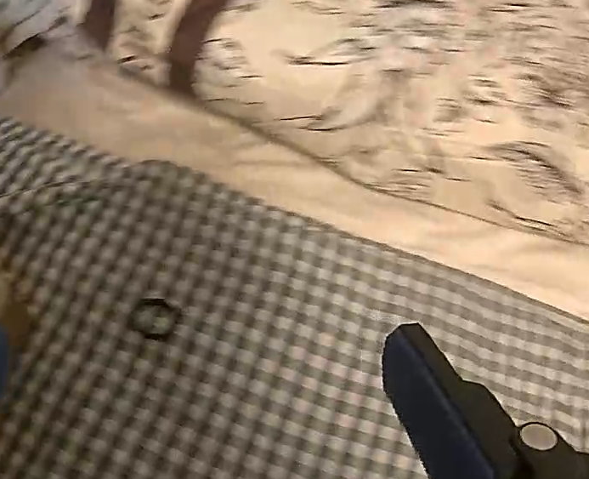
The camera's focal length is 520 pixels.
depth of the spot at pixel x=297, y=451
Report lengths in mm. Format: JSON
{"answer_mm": 387}
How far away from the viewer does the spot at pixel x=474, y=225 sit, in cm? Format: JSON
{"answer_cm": 52.9}
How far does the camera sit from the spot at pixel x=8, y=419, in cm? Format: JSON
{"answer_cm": 35.6}
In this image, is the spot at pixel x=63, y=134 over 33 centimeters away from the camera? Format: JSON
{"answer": true}
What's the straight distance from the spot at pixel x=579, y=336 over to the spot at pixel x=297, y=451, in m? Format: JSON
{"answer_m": 0.303}
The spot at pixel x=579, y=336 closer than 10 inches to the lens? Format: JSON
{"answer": false}
